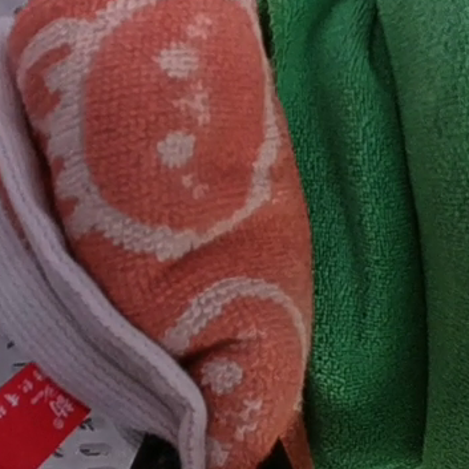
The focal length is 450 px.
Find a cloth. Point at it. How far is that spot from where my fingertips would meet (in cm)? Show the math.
Where the fingertips would meet: pixel (212, 437), depth ≈ 9.4 cm
Cloth: pixel (156, 117), depth ≈ 6.7 cm
Forward = object depth − fingertip depth = 6.7 − 9.4 = -2.7 cm
Right of the fingertips ≈ -0.9 cm
Down from the fingertips ≈ -6.5 cm
Straight-line distance = √(forward² + right² + down²) = √((-2.7)² + (-0.9)² + (-6.5)²) = 7.1 cm
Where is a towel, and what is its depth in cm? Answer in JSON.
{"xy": [366, 387], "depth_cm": 10.0}
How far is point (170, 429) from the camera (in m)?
0.071
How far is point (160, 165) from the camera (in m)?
0.068
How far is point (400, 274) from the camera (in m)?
0.099
